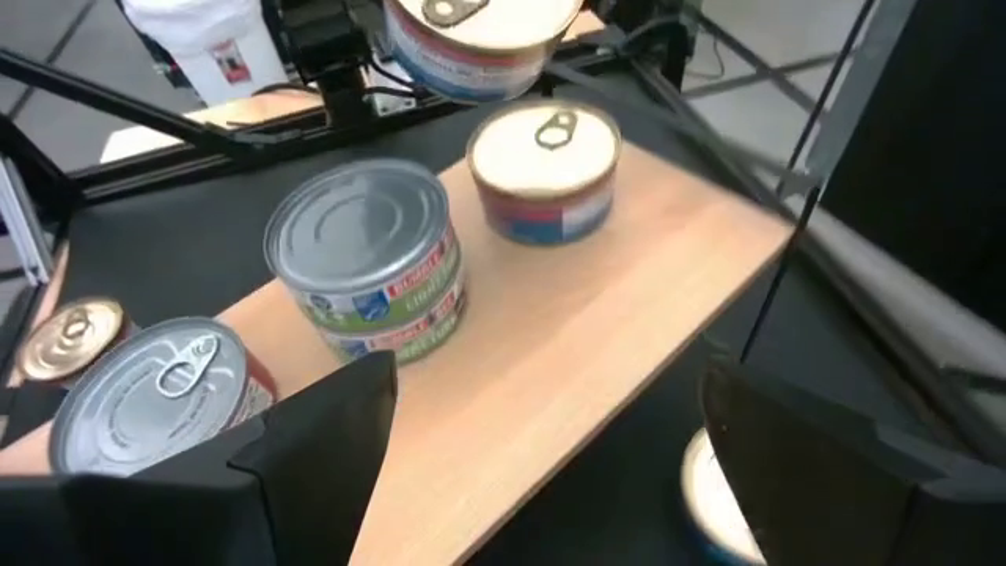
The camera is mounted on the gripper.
How wide is the green-labelled can seen at (370, 260) from the gripper's point of view? Measure in cm. Tell me briefly.
Probably around 7.8 cm.
How far does the green-labelled can seen at (370, 260) lie from the point of view of this shot? Measure in cm. Tell me briefly.
Approximately 21.3 cm.
What's the camera depth reading for the red-labelled can seen at (159, 395)? Measure in cm. Tell me briefly.
That's 22.6 cm.
